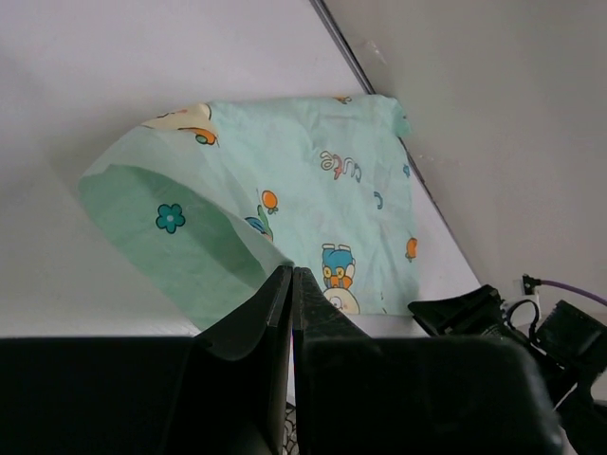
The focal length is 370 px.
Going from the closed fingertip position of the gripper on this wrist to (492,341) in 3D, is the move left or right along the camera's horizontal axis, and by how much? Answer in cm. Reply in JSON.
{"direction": "right", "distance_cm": 2.3}

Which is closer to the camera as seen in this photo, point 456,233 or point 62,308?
point 62,308

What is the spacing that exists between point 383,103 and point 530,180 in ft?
0.953

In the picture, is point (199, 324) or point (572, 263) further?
point (572, 263)

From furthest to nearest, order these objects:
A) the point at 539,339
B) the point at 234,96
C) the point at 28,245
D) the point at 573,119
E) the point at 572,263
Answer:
1. the point at 572,263
2. the point at 573,119
3. the point at 539,339
4. the point at 234,96
5. the point at 28,245

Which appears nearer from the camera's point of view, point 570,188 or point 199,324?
point 199,324

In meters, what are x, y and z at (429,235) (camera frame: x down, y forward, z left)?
(0.005, 0.681, -0.226)

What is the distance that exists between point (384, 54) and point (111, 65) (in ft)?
1.319

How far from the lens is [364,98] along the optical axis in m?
0.569

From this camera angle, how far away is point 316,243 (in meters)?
0.437

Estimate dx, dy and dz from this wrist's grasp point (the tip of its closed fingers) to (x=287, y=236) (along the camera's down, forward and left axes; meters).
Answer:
(-0.012, 0.253, 0.014)

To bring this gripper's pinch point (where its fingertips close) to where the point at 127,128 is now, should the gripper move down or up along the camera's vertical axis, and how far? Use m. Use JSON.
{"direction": "up", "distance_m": 0.098}

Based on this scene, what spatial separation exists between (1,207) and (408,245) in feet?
1.710

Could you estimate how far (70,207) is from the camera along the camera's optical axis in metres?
0.251

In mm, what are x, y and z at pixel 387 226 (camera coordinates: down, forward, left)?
(-10, 567, -124)

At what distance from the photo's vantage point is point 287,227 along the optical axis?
405mm

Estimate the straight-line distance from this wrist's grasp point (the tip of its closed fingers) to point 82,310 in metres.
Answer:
0.178

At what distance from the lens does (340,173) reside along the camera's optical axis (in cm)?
49.6

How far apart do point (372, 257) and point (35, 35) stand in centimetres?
42.2

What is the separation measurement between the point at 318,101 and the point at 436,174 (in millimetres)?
328

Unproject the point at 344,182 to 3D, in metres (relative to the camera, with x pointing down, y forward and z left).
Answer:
(-0.068, 0.499, -0.052)

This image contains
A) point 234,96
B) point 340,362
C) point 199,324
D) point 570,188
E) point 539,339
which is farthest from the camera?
point 570,188

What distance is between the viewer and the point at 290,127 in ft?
1.383

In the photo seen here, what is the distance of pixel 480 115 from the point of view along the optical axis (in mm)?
574

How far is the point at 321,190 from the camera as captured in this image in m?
0.459

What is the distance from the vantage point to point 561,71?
48.5 cm
